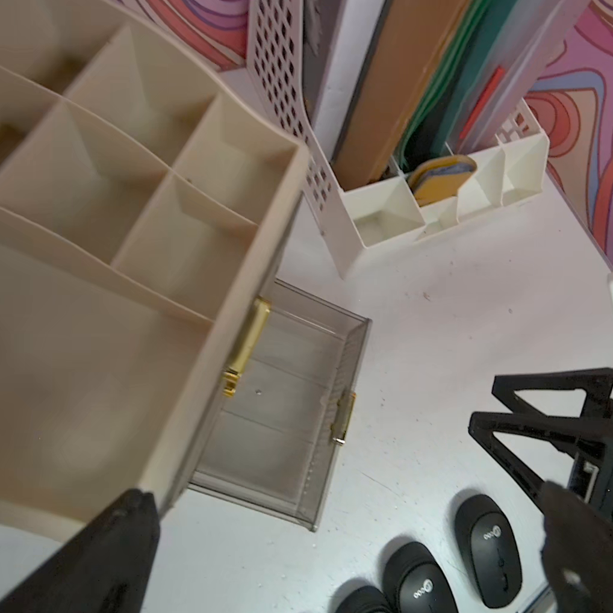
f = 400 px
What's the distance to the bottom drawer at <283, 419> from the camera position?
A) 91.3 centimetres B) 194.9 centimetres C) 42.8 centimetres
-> C
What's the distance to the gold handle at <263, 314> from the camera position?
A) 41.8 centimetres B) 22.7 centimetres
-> B
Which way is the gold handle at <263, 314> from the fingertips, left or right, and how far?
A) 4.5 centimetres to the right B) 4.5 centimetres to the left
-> B
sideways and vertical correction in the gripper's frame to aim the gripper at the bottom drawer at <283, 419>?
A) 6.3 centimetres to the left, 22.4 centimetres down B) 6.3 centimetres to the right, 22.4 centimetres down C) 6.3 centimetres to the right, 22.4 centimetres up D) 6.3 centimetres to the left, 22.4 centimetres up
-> A
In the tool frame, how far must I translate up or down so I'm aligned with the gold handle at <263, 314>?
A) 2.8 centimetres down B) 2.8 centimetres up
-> A
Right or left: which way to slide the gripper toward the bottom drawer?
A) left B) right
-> A
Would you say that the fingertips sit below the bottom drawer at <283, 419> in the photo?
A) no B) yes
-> B
